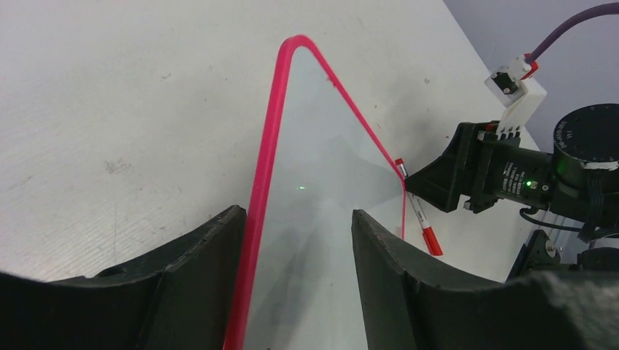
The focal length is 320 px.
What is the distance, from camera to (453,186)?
0.346 m

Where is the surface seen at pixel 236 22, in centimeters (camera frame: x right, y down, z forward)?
(-8.4, -18.3, 36.7)

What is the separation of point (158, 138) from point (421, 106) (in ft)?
1.237

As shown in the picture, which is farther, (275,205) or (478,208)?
(478,208)

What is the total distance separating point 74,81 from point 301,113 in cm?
23.6

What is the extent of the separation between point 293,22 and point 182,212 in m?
0.279

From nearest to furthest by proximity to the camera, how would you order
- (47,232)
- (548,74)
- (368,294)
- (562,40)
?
(368,294) → (47,232) → (562,40) → (548,74)

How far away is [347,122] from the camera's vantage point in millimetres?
227

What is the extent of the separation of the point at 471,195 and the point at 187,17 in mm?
366

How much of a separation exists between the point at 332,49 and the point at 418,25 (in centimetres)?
20.6

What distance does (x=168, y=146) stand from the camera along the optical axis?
300 millimetres

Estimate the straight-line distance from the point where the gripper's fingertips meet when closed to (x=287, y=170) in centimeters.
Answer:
2.3

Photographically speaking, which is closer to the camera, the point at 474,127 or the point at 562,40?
the point at 474,127

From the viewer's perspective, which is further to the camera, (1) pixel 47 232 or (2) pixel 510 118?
(2) pixel 510 118

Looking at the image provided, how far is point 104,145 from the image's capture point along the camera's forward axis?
10.81 inches

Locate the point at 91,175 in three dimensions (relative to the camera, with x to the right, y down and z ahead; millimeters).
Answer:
(-183, -3, 265)

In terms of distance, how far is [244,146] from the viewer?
0.336 metres

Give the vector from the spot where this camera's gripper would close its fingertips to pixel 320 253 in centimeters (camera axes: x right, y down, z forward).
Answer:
(1.3, 2.7, 3.7)

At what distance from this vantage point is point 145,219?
0.276m

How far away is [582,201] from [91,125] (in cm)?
43.4

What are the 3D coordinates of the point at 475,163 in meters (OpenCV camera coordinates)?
(0.181, -0.016, 0.339)

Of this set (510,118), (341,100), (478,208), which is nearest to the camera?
(341,100)

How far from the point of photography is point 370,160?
273 millimetres

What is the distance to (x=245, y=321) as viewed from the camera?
125mm

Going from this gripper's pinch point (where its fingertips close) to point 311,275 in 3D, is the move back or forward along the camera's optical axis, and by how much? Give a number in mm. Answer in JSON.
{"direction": "forward", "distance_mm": 25}

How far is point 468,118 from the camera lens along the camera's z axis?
1.760 ft

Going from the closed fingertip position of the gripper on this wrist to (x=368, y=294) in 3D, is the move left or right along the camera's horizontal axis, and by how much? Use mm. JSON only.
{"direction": "right", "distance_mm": 26}
